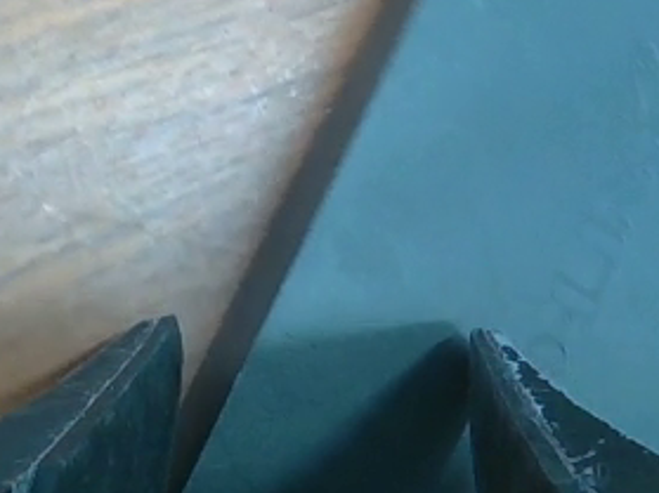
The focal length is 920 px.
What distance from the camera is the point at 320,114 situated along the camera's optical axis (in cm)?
17.2

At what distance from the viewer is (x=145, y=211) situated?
160 millimetres

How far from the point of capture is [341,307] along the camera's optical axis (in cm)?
14.3

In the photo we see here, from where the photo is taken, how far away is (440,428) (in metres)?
0.15

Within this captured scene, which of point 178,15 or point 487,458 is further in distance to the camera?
point 178,15

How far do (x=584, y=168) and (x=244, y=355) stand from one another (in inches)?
2.62

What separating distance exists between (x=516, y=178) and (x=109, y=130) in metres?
0.07

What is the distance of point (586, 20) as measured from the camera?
160mm

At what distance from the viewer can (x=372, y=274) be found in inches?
5.70

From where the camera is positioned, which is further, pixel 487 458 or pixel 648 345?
pixel 648 345

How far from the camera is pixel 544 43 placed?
0.514 ft

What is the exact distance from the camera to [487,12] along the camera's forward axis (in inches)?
6.06

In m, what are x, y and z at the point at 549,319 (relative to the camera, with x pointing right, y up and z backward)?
(0.037, -0.012, -0.154)

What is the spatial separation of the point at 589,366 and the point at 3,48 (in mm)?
112

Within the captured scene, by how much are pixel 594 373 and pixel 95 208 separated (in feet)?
0.29

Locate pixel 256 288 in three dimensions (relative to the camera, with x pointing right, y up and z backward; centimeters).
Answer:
(-1.2, -0.7, -15.4)

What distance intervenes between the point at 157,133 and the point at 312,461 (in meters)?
0.06

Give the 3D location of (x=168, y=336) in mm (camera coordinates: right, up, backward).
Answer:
(-25, -14, -145)

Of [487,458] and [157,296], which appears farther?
[157,296]

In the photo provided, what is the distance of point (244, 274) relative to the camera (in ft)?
0.54
